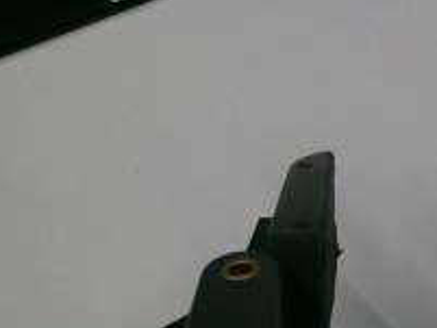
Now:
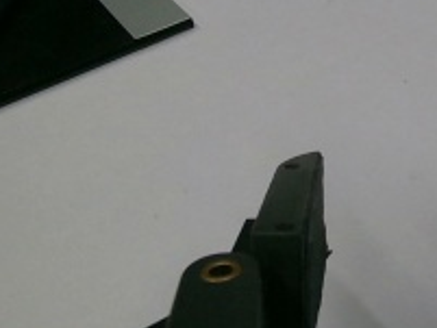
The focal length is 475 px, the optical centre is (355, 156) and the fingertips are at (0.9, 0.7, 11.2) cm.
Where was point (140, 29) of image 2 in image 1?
out of view
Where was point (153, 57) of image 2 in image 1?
[133, 22]
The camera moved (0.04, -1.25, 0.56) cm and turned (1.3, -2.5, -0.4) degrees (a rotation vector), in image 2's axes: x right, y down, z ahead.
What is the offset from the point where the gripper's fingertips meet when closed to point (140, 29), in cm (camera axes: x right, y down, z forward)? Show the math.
Same point in image 1: out of view, so can't triangulate
Depth ≈ 22.3 cm
Right of the camera = (x − centre x) × depth ÷ focal length = (140 − 355) × 22.3 ÷ 475 = -10.1 cm
Down from the camera = (y − centre y) × depth ÷ focal length = (29 − 156) × 22.3 ÷ 475 = -6.0 cm
From the fingertips = (right, down, depth) − fingertips = (-10.1, -6.0, 22.3) − (0.9, 0.7, 11.2) = (-11.0, -6.7, 11.1) cm
Between the fingers? no
